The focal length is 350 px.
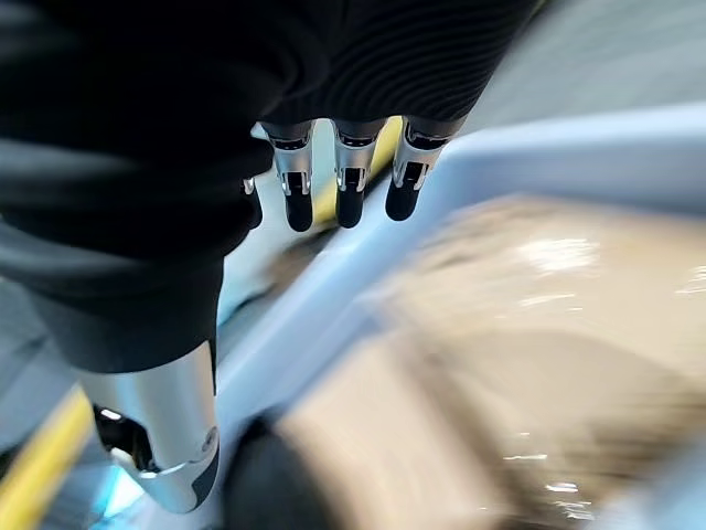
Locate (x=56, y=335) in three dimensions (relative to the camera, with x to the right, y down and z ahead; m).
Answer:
(-0.051, 0.010, 0.064)

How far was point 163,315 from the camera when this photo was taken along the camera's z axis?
67mm

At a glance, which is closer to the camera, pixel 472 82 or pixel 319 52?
pixel 319 52

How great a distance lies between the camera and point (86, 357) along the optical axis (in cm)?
6.7

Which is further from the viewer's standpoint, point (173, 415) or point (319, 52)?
point (173, 415)

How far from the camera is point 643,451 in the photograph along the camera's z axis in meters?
0.169

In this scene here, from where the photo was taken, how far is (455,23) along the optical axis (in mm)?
64

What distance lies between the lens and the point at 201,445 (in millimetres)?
90

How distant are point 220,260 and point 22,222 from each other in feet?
0.093

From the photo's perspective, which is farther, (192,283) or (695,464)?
(695,464)

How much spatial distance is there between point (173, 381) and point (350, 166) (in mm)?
124

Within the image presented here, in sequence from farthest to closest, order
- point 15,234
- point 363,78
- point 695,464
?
point 695,464, point 363,78, point 15,234

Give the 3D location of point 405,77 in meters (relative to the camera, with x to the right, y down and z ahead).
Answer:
(0.015, -0.045, 0.077)

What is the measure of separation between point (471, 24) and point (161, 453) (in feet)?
0.370

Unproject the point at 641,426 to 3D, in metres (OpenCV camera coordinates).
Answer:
(0.153, 0.073, 0.174)

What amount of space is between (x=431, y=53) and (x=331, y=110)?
0.026m

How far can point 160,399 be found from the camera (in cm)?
7.6

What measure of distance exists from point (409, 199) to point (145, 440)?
14.4 cm

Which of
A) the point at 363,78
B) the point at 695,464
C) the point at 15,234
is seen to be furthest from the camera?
the point at 695,464

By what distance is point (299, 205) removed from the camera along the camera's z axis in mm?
184

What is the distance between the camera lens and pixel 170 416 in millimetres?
80

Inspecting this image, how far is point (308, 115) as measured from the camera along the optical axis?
88mm
